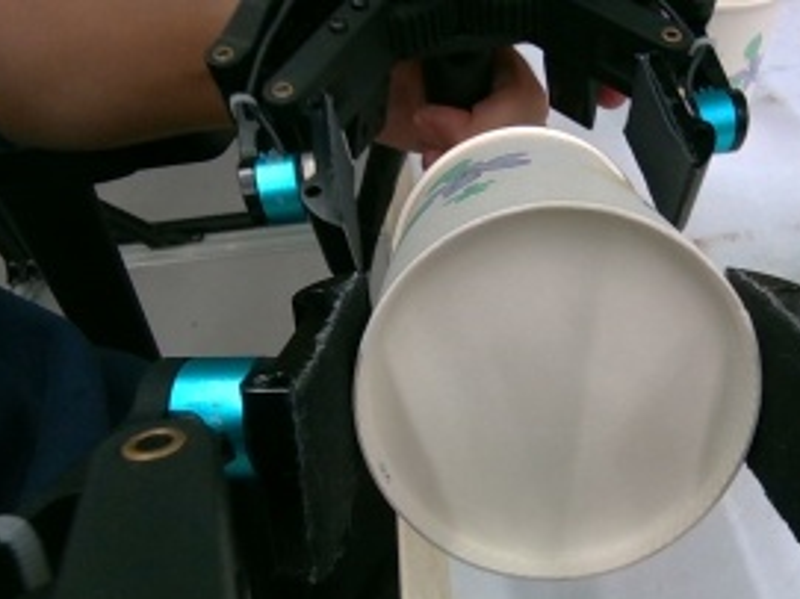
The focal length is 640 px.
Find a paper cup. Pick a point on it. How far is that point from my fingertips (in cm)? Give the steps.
Where the fingertips would meet: pixel (546, 390), depth ≈ 11.2 cm
Paper cup: pixel (559, 385), depth ≈ 8.4 cm
Forward = object depth - fingertip depth = 8.4 - 11.2 = -2.8 cm
Right of the fingertips ≈ -0.1 cm
Down from the fingertips ≈ -0.2 cm
Total distance = sqrt(forward^2 + right^2 + down^2) = sqrt((-2.8)^2 + (-0.1)^2 + (-0.2)^2) = 2.8 cm
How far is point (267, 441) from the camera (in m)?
0.072
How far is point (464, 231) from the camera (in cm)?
7.6
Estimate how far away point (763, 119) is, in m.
0.405
